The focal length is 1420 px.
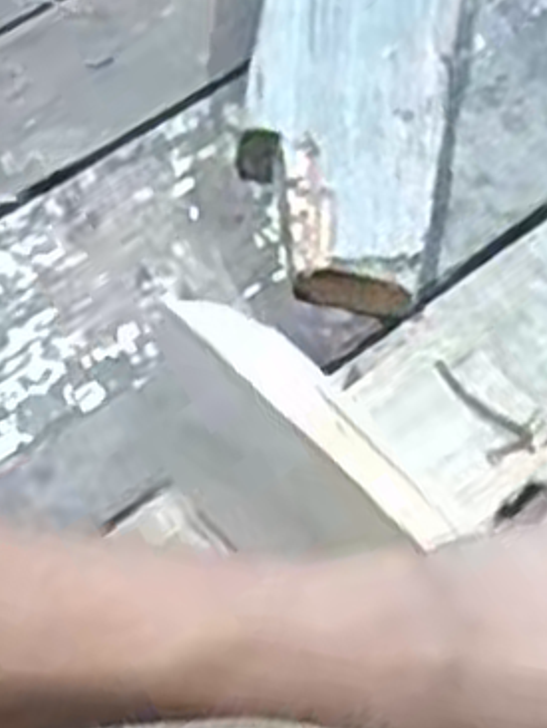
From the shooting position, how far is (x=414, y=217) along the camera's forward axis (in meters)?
0.733

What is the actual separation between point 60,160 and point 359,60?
172 mm

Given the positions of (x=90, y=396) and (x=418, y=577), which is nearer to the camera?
(x=418, y=577)

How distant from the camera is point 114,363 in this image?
28.60 inches

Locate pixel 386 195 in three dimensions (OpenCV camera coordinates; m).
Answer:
(0.058, -0.087, 0.735)

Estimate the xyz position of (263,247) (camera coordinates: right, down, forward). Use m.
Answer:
(-0.006, -0.063, 0.764)

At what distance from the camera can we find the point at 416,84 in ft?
2.504

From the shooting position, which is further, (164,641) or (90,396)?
(90,396)

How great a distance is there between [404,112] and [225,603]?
45.6cm

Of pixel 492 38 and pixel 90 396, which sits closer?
pixel 90 396

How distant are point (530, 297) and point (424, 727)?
429mm

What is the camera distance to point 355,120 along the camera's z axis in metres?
0.749

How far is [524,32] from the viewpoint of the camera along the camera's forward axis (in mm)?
863

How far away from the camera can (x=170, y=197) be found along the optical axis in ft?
2.547

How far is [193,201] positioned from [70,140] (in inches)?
3.07

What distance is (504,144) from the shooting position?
822mm

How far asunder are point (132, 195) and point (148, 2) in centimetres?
14.0

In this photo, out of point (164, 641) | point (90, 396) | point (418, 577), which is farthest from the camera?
point (90, 396)

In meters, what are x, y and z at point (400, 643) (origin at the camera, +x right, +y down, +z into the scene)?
(0.032, 0.072, 0.373)

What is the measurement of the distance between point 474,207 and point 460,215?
10 mm

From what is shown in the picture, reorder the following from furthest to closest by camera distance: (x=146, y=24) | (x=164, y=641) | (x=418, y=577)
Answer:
(x=146, y=24), (x=418, y=577), (x=164, y=641)

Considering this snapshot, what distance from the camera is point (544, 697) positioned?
1.268 ft

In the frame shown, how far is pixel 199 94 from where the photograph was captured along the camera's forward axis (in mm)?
807
